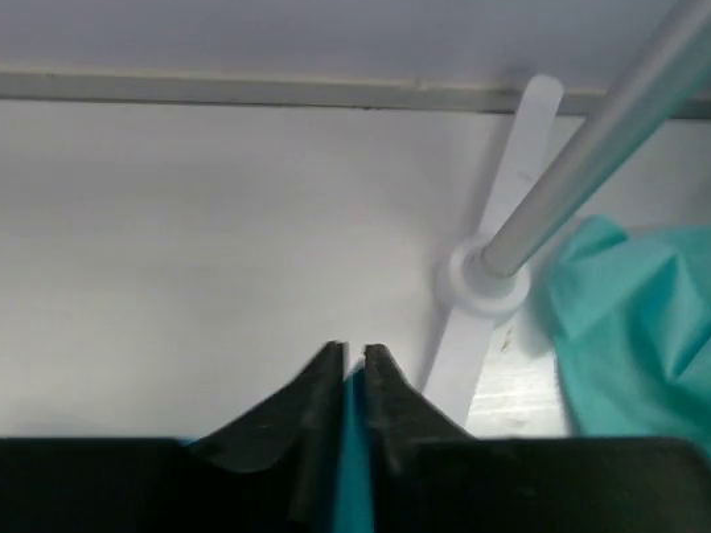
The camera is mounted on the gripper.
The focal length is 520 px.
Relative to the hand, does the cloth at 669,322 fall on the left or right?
Right!
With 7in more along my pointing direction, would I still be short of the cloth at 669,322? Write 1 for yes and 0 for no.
0
